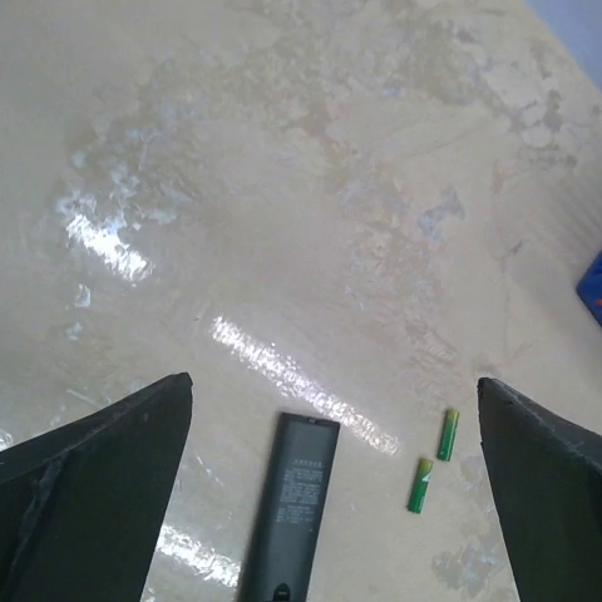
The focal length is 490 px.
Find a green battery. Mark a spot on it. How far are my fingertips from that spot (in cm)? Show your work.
Where the fingertips would meet: pixel (333, 386), depth: about 14.8 cm
Green battery: pixel (425, 464), depth: about 39.8 cm
Ahead = object depth - fingertip depth = 39.8 - 14.8 = 25.0 cm
Right of the fingertips: about 6.1 cm
Down from the fingertips: about 10.6 cm
Straight-line distance = sqrt(ahead^2 + right^2 + down^2) = sqrt(25.0^2 + 6.1^2 + 10.6^2) = 27.8 cm
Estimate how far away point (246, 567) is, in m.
0.339
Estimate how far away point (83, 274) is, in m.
0.313
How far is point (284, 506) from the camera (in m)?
0.338
